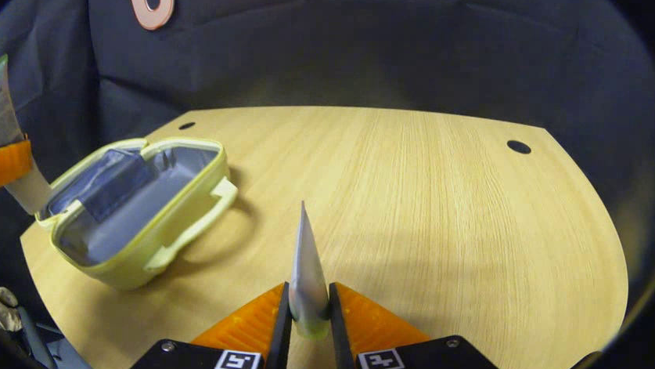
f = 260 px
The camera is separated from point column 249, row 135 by 22 inches.
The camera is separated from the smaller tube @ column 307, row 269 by 5 inches.
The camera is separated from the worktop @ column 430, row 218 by 12 inches.
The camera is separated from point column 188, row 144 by 15 inches.
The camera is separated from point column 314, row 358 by 7 inches.
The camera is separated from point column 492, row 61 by 15 inches.
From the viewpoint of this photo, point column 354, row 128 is 20 inches away.
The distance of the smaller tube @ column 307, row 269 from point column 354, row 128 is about 18 inches.
